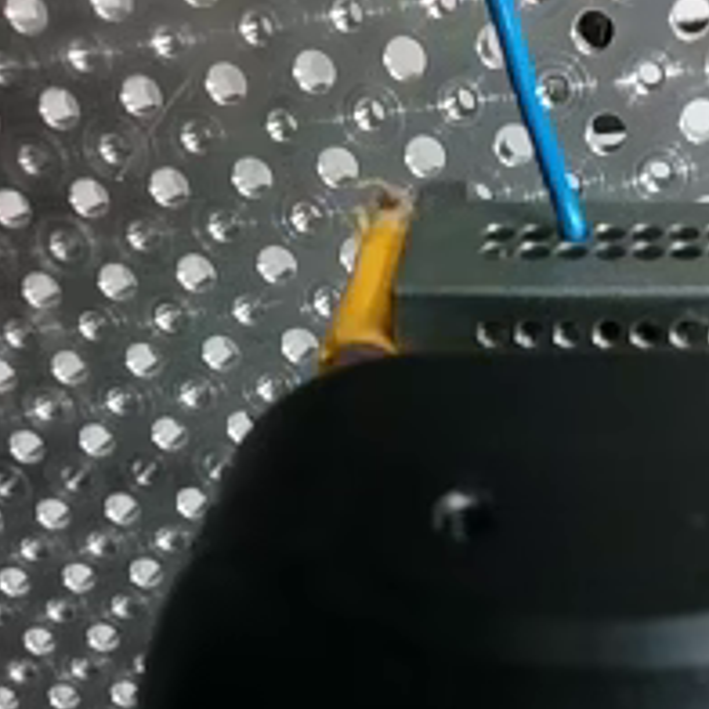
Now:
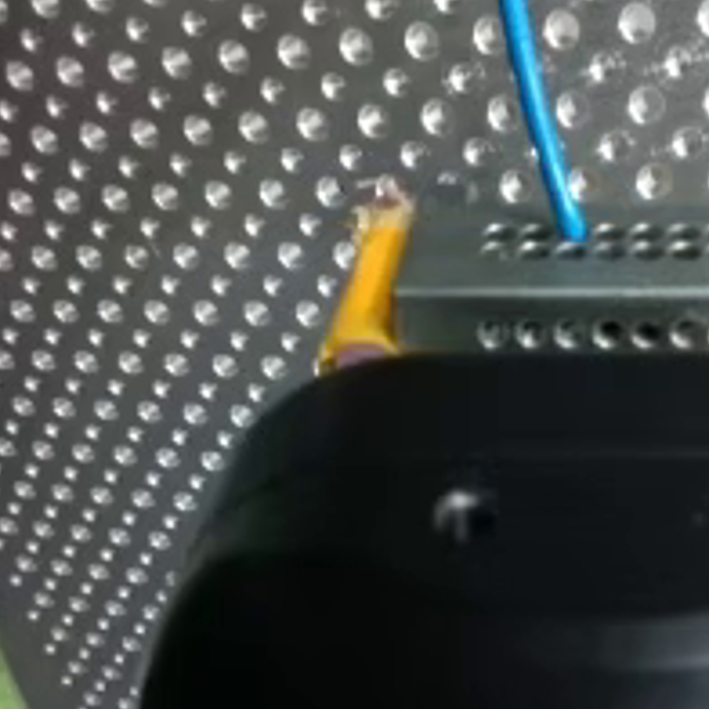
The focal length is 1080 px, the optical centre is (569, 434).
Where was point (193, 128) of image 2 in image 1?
out of view
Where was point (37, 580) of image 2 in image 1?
out of view
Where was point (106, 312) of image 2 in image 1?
out of view
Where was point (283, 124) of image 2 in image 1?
out of view
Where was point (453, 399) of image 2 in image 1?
on the gripper
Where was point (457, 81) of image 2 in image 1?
out of view
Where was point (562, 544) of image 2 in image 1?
on the gripper
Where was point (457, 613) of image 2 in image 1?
on the gripper
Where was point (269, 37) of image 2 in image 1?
out of view
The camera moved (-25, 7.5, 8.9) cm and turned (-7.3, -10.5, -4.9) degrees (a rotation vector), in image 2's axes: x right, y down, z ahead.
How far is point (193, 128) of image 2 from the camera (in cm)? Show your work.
In image 1: out of view, so can't triangulate
Depth ≈ 32.6 cm
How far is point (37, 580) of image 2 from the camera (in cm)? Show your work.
In image 1: out of view, so can't triangulate
Depth ≈ 45.0 cm
